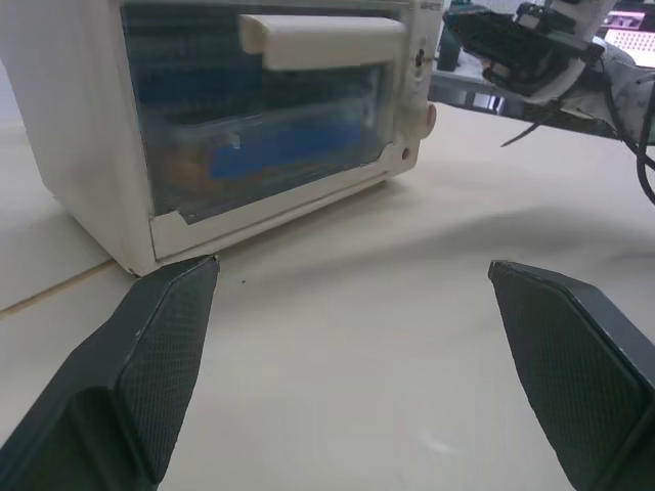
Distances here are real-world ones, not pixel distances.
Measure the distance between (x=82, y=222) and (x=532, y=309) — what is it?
30.4cm

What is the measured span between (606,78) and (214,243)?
347 mm

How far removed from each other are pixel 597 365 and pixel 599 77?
36.6 centimetres

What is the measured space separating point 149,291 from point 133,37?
0.170m

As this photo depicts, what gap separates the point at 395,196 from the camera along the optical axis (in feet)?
1.333

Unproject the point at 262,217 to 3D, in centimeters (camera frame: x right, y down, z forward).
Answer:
(-4.8, -2.2, 29.9)

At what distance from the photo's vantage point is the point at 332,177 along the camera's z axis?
342 millimetres

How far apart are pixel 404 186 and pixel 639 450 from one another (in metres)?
0.383

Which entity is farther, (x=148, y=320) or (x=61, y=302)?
(x=61, y=302)

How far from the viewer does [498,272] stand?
98 millimetres

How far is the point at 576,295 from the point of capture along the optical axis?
7.3 cm

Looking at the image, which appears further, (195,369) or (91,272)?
(91,272)

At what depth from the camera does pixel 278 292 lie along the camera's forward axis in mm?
270

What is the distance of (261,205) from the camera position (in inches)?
11.59

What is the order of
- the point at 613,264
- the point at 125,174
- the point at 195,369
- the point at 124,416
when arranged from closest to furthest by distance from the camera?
the point at 124,416 → the point at 195,369 → the point at 125,174 → the point at 613,264

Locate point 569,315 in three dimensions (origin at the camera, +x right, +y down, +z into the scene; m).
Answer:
(0.043, 0.012, 0.071)

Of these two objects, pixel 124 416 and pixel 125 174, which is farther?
pixel 125 174

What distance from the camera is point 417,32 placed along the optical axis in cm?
32.7

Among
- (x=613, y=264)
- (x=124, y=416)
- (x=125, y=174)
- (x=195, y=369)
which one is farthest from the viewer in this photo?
(x=613, y=264)

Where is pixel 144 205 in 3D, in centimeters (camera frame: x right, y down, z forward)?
(-10.5, -2.4, 23.0)

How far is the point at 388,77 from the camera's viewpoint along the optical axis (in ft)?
1.106

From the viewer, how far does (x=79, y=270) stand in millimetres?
281
